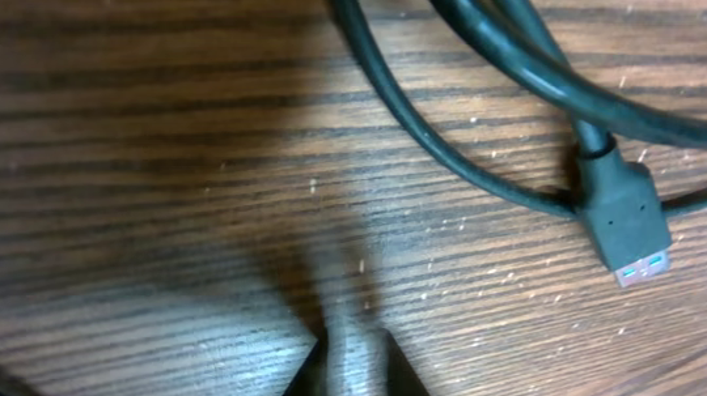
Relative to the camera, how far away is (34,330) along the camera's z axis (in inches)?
3.00

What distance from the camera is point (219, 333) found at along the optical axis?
88mm

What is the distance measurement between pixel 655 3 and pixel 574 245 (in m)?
0.054

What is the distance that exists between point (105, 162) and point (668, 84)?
10.2 cm

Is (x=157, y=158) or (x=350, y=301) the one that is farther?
(x=350, y=301)

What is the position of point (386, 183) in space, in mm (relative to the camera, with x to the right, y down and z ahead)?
(6, -3, 78)

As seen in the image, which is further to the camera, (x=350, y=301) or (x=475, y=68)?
(x=350, y=301)

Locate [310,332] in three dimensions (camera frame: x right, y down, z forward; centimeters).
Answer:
(-0.9, 3.0, 9.5)

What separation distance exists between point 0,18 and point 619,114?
79mm

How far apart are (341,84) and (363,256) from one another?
0.119ft

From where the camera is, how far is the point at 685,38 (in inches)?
3.02

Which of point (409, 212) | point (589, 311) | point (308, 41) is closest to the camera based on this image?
point (308, 41)

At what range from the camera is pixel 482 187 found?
0.081 metres

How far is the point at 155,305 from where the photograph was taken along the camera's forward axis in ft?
0.262

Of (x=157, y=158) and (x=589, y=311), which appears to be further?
(x=589, y=311)

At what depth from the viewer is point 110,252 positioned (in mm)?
71

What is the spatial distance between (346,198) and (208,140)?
2.6cm

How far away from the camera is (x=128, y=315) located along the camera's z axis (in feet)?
0.262

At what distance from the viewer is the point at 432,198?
3.24 inches

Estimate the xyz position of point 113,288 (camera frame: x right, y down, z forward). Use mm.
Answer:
(-42, 16, 75)

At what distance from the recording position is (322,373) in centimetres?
8.3

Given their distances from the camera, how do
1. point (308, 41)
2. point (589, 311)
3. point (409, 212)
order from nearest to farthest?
point (308, 41), point (409, 212), point (589, 311)

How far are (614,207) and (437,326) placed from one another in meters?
0.049
